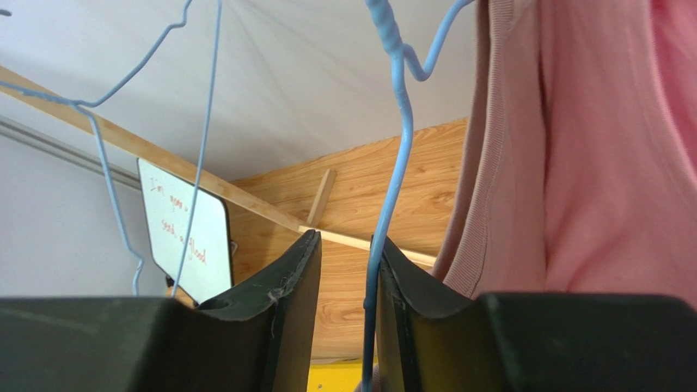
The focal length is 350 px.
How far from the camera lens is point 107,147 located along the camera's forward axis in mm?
829

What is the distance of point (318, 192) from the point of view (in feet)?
2.406

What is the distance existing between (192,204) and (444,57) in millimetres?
522

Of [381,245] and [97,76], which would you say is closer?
[381,245]

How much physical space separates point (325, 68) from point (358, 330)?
432mm

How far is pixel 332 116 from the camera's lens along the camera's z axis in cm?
66.2

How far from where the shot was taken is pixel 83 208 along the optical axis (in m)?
0.855

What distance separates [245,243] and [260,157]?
0.204 m

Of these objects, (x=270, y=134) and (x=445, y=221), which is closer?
(x=445, y=221)

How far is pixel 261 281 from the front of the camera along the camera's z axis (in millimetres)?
88

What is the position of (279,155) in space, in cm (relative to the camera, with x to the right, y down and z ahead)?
(-15.0, -9.0, 81.2)

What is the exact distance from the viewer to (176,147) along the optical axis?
804 millimetres

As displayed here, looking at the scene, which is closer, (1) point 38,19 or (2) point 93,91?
(1) point 38,19

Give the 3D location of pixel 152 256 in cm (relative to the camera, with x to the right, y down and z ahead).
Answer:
(-52.1, 16.7, 94.7)

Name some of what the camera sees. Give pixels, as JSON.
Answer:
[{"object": "blue wire hanger", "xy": [399, 164]}]

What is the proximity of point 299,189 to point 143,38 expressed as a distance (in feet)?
1.343

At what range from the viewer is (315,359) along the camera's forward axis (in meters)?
0.614

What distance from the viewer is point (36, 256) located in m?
0.765
